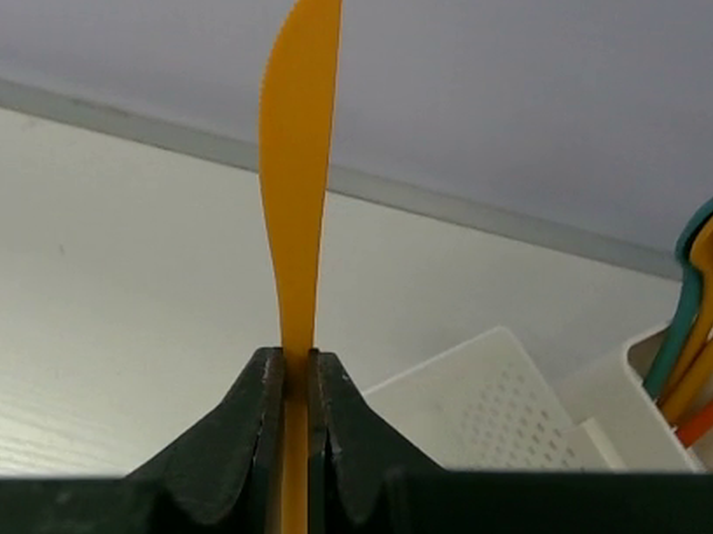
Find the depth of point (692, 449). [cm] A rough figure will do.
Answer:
About 29cm from the camera.
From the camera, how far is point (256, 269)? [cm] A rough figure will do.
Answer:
Depth: 41cm.
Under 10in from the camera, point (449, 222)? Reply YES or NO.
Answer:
NO
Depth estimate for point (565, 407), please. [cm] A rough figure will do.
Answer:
Somewhere near 29cm.
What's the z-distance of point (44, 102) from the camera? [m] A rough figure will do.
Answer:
Approximately 0.45m.
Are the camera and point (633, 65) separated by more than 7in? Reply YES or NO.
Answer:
YES
